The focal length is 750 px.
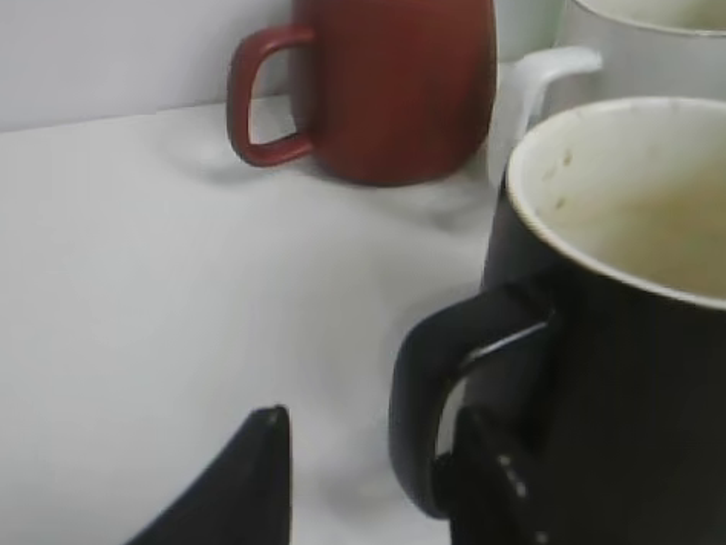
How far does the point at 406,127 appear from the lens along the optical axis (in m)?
0.299

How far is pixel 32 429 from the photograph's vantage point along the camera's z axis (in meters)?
0.222

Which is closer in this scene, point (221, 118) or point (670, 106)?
point (670, 106)

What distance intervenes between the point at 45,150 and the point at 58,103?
34 mm

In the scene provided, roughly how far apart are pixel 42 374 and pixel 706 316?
0.645 ft

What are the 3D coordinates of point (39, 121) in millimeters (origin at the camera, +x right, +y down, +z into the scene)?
(-162, -76, 377)

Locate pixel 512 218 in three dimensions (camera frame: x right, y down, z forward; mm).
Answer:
(31, -11, 159)

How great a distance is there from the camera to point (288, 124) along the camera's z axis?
37.0 centimetres

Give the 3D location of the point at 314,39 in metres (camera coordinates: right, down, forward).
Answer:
(-0.019, -0.090, 0.290)

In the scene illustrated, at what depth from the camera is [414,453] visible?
151mm

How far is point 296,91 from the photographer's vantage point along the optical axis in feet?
1.038

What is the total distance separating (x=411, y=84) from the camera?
11.35 inches

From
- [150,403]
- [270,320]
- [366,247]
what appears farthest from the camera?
[366,247]

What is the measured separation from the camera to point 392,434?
156mm

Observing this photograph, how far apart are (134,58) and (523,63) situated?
211 millimetres

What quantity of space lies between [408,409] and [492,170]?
0.136 meters

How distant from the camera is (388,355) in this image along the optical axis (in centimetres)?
24.1

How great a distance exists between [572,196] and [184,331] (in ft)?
0.439

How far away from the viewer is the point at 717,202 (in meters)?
0.191

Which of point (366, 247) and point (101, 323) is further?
point (366, 247)

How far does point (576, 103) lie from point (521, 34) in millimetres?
178

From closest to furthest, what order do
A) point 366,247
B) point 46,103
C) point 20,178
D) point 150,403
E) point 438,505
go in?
1. point 438,505
2. point 150,403
3. point 366,247
4. point 20,178
5. point 46,103

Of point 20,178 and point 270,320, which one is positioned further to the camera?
point 20,178
